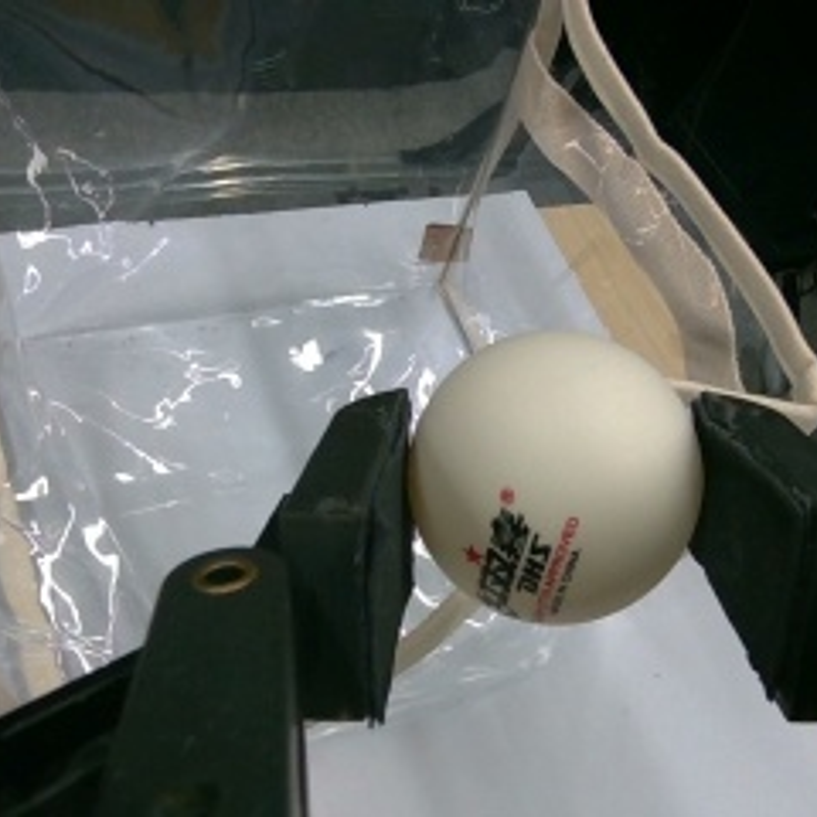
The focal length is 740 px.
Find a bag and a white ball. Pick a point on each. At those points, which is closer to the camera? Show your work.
Bag: pixel (195, 216), depth ~ 40.2 cm
White ball: pixel (556, 471), depth ~ 7.3 cm
Comparison: 7.3 < 40.2
Closer: white ball
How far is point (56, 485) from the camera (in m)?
0.312
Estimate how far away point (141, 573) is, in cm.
30.6
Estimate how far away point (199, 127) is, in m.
0.331
